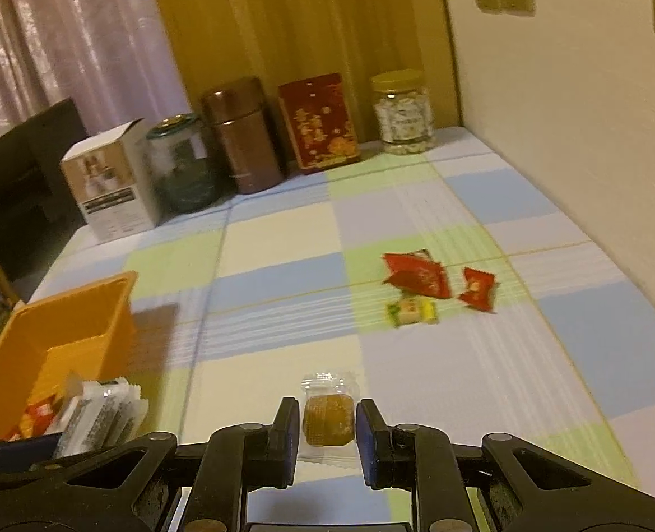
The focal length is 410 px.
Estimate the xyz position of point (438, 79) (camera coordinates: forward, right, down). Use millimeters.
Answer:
(745, 215, -368)

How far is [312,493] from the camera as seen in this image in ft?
0.88

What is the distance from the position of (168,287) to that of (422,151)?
0.48 m

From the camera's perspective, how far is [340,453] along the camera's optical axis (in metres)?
0.12

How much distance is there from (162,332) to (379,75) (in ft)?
1.85

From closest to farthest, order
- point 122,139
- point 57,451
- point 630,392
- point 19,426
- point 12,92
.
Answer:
point 57,451 → point 630,392 → point 19,426 → point 122,139 → point 12,92

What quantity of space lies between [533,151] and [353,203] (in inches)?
10.93

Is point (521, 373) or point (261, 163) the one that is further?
point (261, 163)

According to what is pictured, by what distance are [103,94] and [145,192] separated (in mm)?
1085

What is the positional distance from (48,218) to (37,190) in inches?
3.22

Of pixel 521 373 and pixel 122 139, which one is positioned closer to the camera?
pixel 521 373

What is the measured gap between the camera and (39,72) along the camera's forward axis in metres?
1.30

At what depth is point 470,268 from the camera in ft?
1.33

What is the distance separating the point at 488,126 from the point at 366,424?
0.69 meters

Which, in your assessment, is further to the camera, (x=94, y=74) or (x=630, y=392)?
(x=94, y=74)

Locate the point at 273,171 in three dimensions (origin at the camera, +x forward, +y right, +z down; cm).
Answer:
(72.4, -9.4, -16.8)

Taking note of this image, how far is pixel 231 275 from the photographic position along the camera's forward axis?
533 mm

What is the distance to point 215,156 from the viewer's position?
2.385 feet

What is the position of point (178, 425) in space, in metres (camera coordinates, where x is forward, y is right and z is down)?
(0.349, -0.138, 0.144)

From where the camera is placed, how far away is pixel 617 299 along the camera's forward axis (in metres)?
0.34

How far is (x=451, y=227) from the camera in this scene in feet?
1.66

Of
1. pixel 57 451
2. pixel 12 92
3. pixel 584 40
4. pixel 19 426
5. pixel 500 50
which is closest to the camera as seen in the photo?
pixel 57 451

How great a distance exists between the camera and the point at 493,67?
22.87 inches
